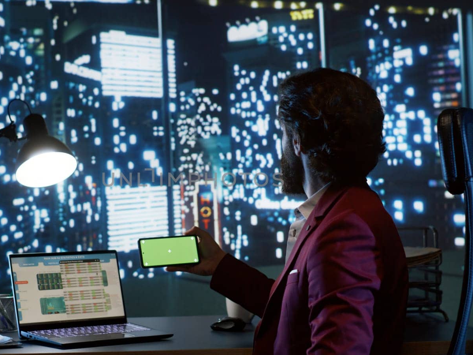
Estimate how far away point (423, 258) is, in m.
1.849
